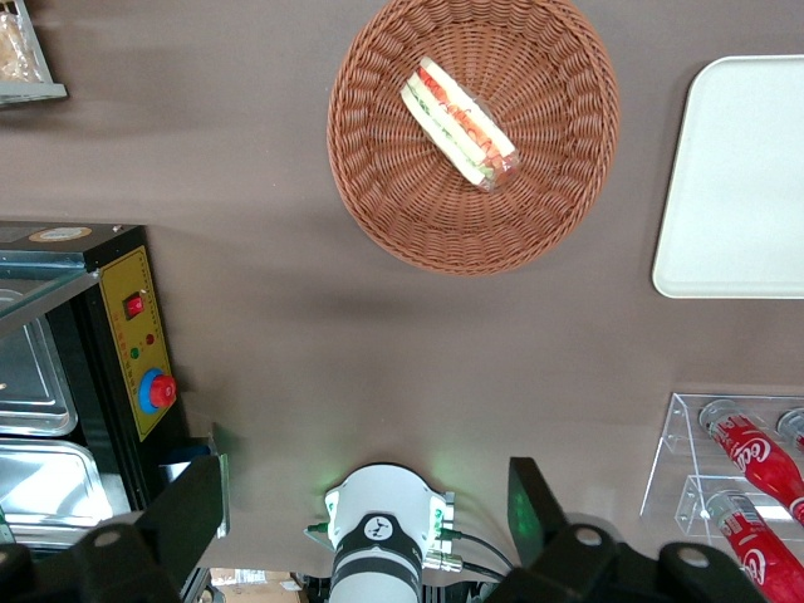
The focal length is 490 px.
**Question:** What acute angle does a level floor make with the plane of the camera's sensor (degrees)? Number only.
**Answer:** 24

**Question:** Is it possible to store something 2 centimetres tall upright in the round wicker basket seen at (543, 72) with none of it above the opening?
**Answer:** yes

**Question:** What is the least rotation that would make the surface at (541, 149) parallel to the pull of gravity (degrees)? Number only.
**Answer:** 87

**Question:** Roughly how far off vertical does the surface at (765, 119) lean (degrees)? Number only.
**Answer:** 90

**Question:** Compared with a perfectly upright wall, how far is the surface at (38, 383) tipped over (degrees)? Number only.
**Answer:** 85

